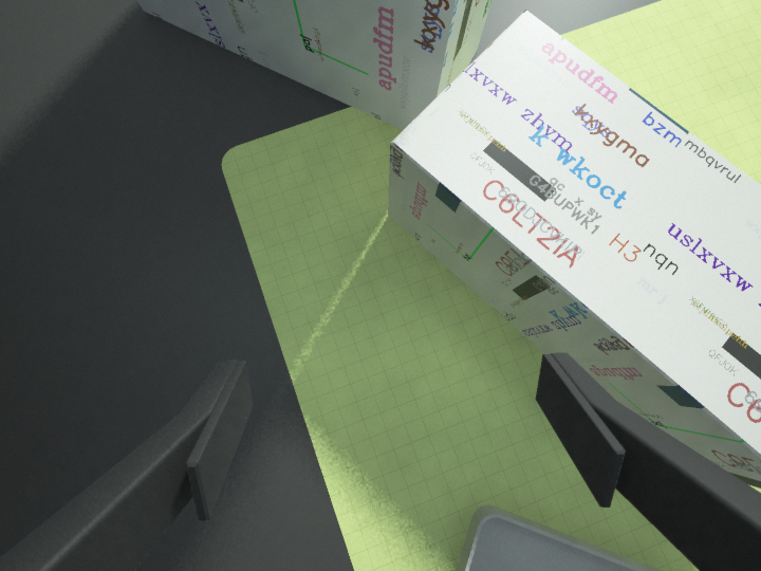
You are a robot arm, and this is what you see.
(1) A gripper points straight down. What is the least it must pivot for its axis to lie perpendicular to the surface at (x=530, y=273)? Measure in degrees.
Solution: 90
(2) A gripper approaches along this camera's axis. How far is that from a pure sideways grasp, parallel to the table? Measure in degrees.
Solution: 79
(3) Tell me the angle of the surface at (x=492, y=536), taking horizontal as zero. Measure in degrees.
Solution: 0
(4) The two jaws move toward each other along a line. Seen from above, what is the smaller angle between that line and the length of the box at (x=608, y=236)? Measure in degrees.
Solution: 44
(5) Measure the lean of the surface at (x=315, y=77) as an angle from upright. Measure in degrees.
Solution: 0
